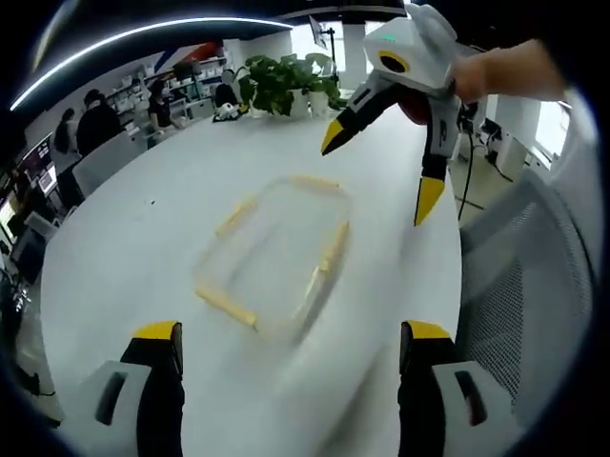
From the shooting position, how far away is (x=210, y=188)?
38.6cm

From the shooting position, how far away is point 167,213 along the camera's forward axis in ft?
1.133

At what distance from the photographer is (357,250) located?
0.822ft

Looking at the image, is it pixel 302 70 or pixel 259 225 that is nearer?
pixel 259 225

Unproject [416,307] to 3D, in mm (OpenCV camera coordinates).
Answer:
(129, 86, 187)

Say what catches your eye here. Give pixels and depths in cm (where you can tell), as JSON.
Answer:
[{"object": "clear plastic food container", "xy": [276, 257]}, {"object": "grey mesh chair", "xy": [529, 286]}, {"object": "potted plant", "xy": [286, 81], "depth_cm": 52.8}]

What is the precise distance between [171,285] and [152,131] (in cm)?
299.8

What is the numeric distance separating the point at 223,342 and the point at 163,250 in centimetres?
19.2

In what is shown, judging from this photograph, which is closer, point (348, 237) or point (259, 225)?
point (348, 237)

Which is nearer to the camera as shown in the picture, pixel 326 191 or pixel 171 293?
pixel 171 293

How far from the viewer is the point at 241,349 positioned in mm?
172

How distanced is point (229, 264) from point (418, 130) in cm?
76.8

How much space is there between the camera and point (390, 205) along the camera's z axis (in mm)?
308

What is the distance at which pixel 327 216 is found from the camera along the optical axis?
0.299 meters

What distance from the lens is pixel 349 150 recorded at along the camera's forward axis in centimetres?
45.8

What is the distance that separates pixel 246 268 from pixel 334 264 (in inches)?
4.27

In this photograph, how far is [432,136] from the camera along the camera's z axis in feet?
0.467

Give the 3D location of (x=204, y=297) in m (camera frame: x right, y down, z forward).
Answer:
(-0.116, 0.080, 0.214)
